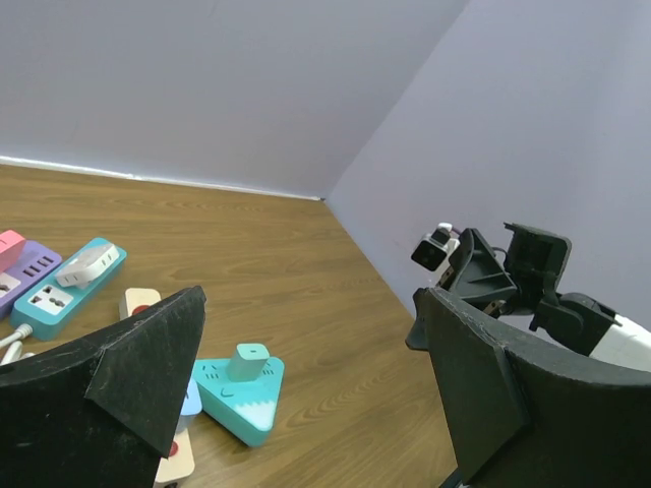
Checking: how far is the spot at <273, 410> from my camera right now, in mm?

499 mm

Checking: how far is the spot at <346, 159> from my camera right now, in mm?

1125 mm

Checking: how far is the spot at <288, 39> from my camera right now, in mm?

730 mm

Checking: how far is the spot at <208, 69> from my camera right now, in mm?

686 mm

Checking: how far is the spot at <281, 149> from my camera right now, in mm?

946 mm

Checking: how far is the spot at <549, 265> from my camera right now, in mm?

491 mm

